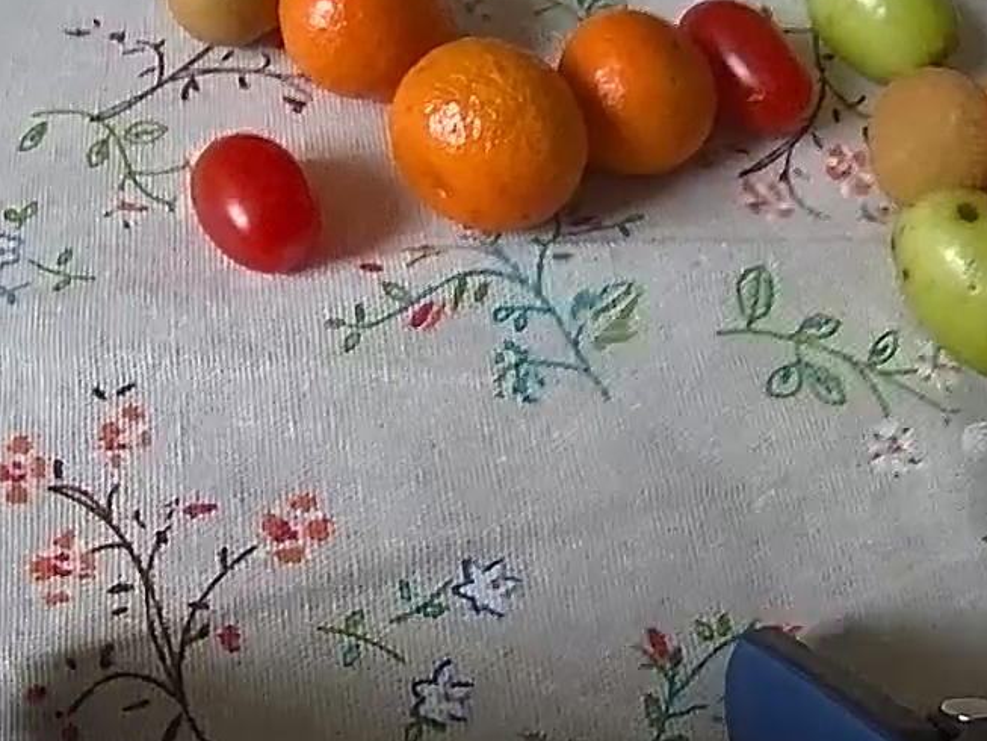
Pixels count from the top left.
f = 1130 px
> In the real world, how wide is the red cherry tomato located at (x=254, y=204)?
Around 19 millimeters across.
